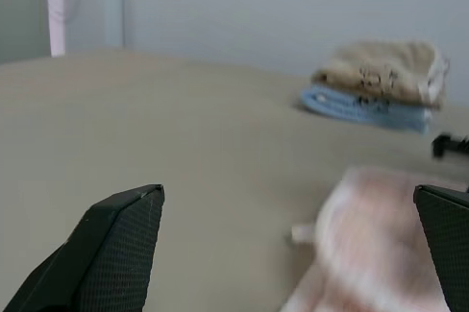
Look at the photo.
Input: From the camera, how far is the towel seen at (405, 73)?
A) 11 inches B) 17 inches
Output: B
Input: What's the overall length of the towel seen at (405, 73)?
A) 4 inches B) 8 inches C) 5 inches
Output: C
